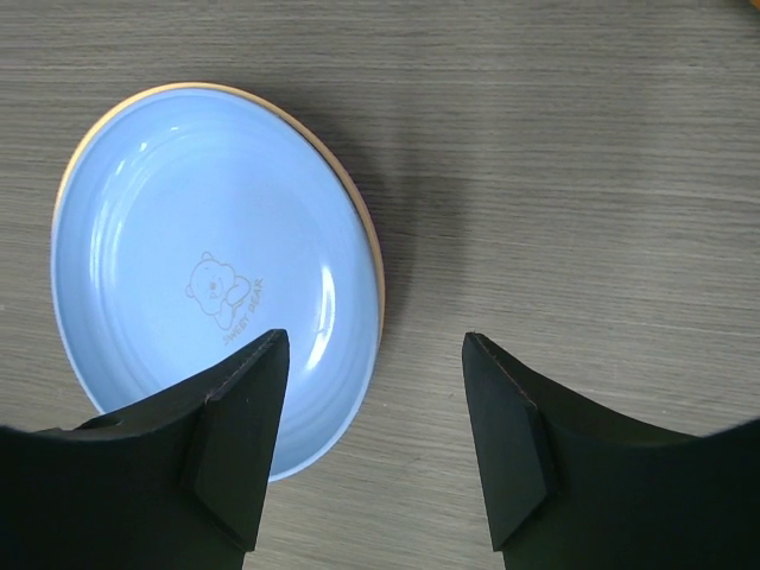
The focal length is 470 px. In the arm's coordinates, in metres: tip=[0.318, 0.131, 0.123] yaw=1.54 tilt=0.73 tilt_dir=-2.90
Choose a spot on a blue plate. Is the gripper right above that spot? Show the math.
Blue plate: pixel (211, 228)
Spot straight below the gripper: (421, 284)
Offset right in the picture ≈ -0.115 m
Offset up in the picture ≈ 0.027 m
Picture right, in the arm's axes = (cos(yaw), sin(yaw)) = (cos(1.54), sin(1.54)) = (0.031, 1.000)
Picture up, in the arm's axes = (-sin(yaw), cos(yaw)) = (-1.000, 0.031)
Move = offset right · picture right + offset up · picture up = -0.115 · (0.031, 1.000) + 0.027 · (-1.000, 0.031) = (-0.031, -0.114) m
New position = tip + move = (0.318, 0.131) + (-0.031, -0.114) = (0.287, 0.017) m
Distance to move = √((-0.031)² + (-0.114)²) = 0.118 m
Lined up (within 0.02 m)? 0.118 ≥ 0.02, so no
